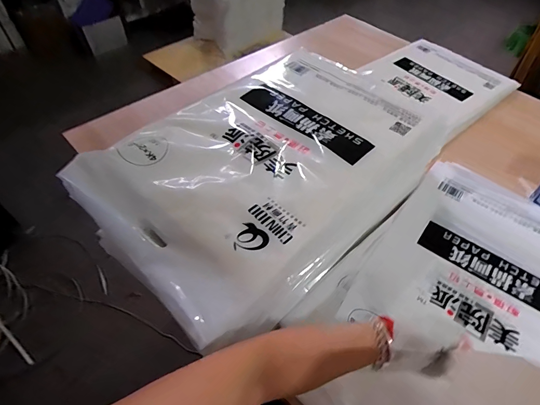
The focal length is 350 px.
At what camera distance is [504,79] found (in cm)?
110.5

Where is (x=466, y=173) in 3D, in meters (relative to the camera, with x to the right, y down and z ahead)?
(0.457, -0.068, 0.794)

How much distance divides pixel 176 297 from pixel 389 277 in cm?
38.2

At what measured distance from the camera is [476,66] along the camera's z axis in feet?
3.772

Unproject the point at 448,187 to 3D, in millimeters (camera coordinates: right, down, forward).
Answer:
(400, -33, 762)

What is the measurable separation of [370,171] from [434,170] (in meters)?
0.305

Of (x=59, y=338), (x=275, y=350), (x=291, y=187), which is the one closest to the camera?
(x=275, y=350)

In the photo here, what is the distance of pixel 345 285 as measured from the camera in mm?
624

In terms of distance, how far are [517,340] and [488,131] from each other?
0.636m

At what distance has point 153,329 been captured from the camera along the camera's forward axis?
1.415m

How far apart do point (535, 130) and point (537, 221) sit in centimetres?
42.1

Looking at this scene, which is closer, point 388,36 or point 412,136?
point 412,136

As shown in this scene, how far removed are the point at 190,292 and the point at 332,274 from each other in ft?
0.906

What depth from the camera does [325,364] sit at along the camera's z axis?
0.409 m

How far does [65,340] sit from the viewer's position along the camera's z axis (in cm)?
137.8

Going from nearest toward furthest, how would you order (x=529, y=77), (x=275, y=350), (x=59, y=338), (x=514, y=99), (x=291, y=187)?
(x=275, y=350) < (x=291, y=187) < (x=514, y=99) < (x=59, y=338) < (x=529, y=77)

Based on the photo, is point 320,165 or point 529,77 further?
point 529,77

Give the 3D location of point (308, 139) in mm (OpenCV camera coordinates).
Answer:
(69, -111, 620)

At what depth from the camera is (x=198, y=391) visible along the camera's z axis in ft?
1.100

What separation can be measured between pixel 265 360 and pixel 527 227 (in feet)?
2.074

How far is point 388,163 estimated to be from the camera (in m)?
0.588

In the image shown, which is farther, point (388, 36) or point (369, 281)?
point (388, 36)

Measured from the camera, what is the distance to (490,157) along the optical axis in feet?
2.934
